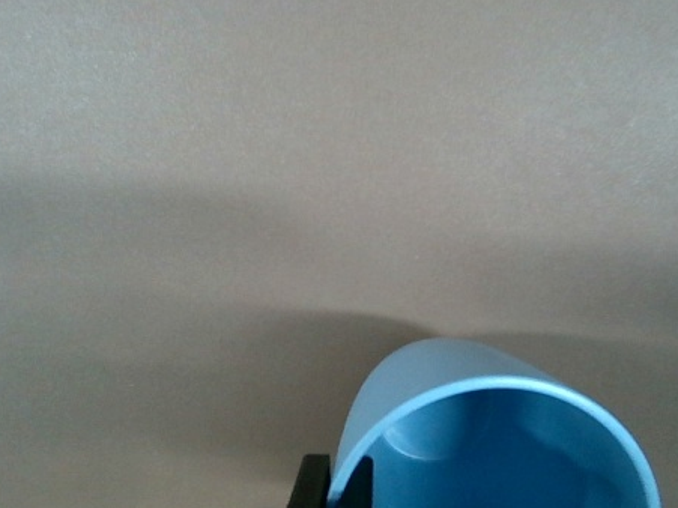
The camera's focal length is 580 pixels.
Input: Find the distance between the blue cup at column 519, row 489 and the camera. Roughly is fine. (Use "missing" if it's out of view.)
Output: 8 inches
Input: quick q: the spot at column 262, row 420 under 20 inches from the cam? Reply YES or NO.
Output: YES
